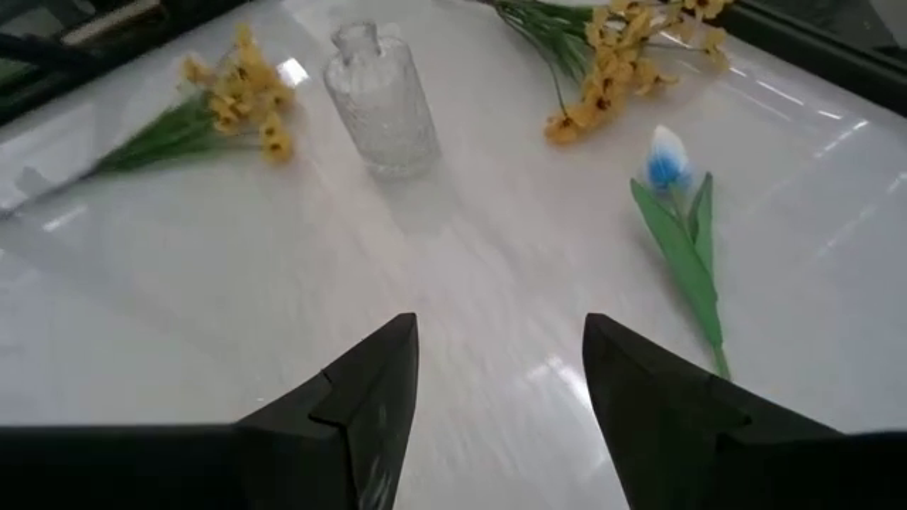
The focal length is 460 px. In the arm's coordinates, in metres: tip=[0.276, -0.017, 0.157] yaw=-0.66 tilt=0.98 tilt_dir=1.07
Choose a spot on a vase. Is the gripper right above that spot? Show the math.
Vase: at (376, 99)
Spot straight below the gripper: (543, 457)
Gap right in the image ≈ -0.086 m
Gap up in the image ≈ 0.215 m
Image right, in the arm's axes = (cos(yaw), sin(yaw)) = (cos(-0.66), sin(-0.66)) = (0.790, -0.613)
Image up, in the arm's axes = (-sin(yaw), cos(yaw)) = (0.613, 0.790)
Move = gap right × image right + gap up × image up = -0.086 × (0.790, -0.613) + 0.215 × (0.613, 0.790) = (0.064, 0.223) m
Goal = tip + move = (0.276, -0.017) + (0.064, 0.223) = (0.340, 0.206) m
Length of the move = √(0.064² + 0.223²) = 0.232 m
Lined up (within 0.02 m)? 0.232 ≥ 0.02, so no
